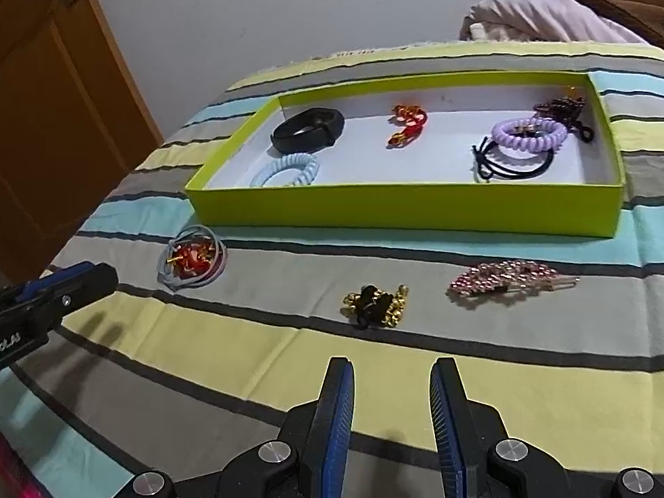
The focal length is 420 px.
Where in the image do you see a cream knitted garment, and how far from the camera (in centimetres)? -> No cream knitted garment in this image.
Find the pink rhinestone barrette and give the pixel. -> 505,278
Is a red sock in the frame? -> Nope.
